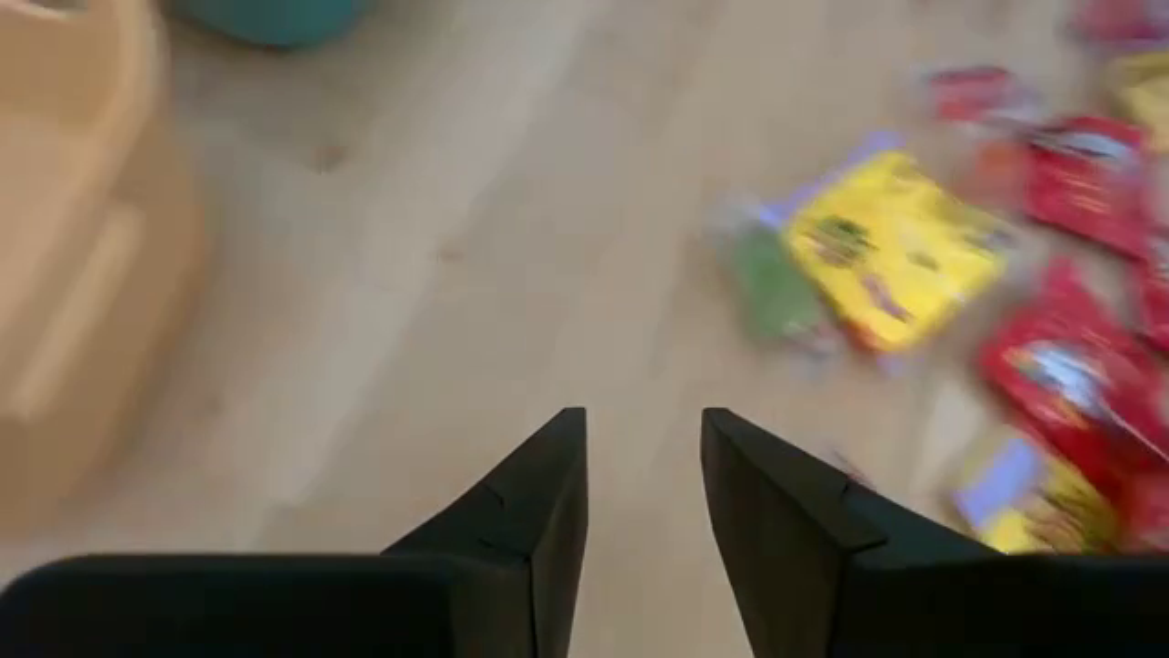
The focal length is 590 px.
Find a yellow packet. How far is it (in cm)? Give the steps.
Location: (899, 249)
Opposite edges: (842, 175), (954, 310)
Apparent span = sqrt((954 - 842)^2 + (310 - 175)^2) = 175 px
True span: about 7.1 cm
Distance = focal length * true span / apparent span = 590 * 7.1 / 175 = 23.9 cm
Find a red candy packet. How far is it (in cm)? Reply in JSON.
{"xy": [1065, 362], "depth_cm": 24.1}
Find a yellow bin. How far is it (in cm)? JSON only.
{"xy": [103, 244], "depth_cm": 11.9}
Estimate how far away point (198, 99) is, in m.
0.19
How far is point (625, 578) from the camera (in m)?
0.19
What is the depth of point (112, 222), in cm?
11.9
